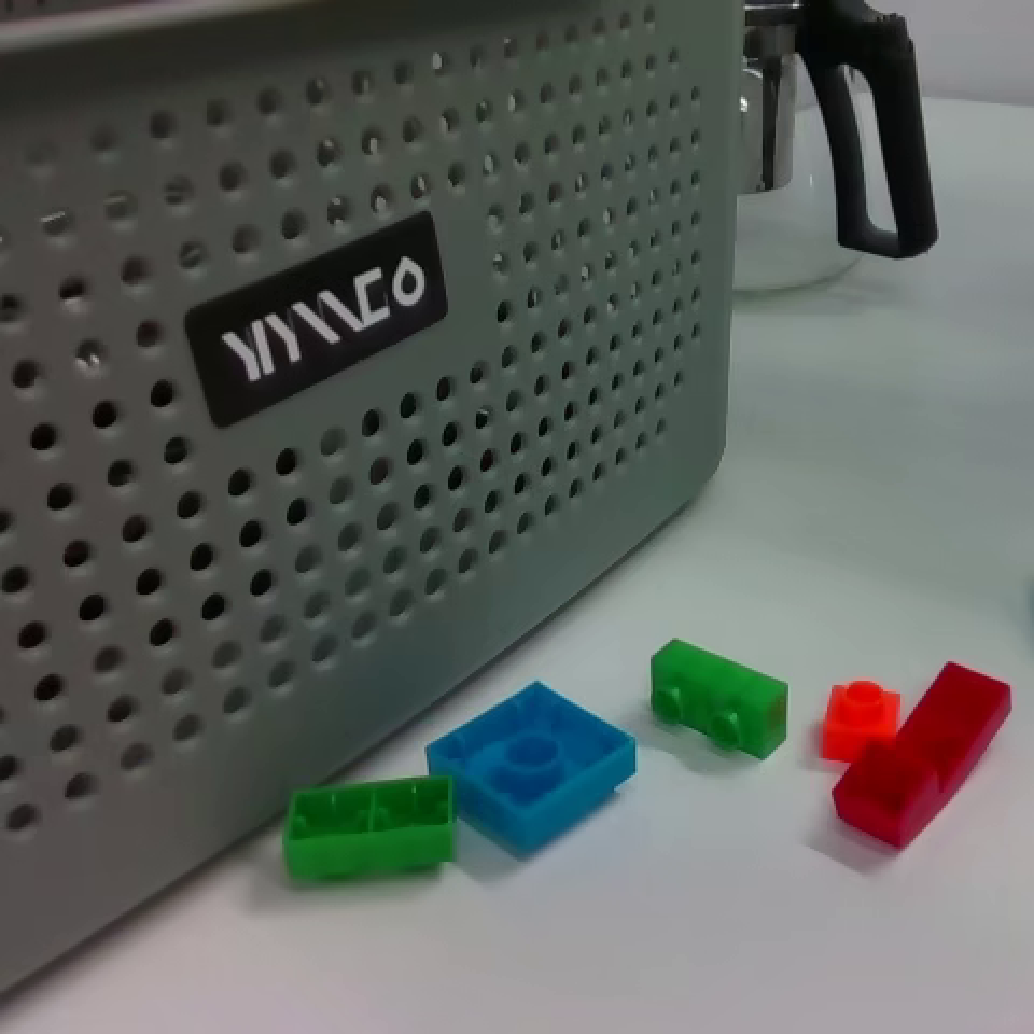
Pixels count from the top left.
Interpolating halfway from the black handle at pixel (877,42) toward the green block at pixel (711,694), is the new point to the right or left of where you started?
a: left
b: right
a
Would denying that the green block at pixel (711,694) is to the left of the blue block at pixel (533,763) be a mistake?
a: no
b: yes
a
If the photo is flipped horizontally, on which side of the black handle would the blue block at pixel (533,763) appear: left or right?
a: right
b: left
a
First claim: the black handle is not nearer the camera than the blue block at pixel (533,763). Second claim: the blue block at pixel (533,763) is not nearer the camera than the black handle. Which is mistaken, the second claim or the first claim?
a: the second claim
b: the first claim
a
